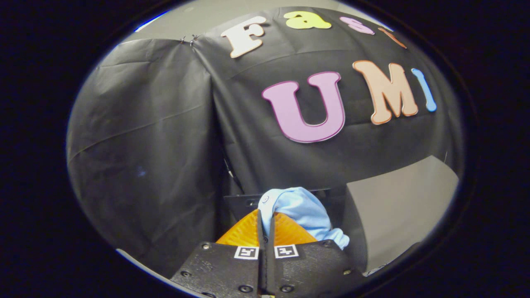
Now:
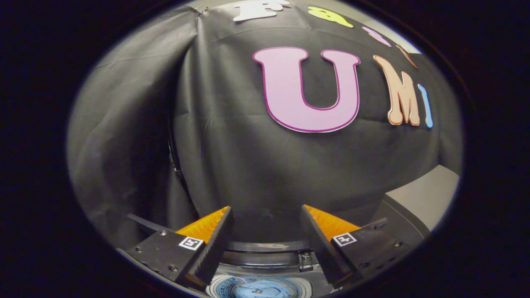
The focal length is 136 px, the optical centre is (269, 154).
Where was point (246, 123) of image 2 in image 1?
[271, 142]
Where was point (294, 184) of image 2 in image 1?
[310, 176]
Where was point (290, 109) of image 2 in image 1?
[296, 129]
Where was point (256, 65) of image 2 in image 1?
[266, 101]
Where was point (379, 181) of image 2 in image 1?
[378, 169]
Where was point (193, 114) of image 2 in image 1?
[237, 143]
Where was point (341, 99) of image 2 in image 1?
[329, 116]
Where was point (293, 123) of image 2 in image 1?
[300, 138]
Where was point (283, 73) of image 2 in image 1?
[285, 105]
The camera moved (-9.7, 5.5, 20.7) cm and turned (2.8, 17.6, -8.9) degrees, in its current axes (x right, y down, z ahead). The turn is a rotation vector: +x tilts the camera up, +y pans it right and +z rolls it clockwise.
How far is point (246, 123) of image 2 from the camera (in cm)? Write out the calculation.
Same point in image 1: (271, 142)
Lens distortion: too large to triangulate
Estimated depth ~ 35.9 cm
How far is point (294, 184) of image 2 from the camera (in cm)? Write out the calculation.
Same point in image 1: (310, 176)
Lens distortion: too large to triangulate
Estimated depth ~ 39.8 cm
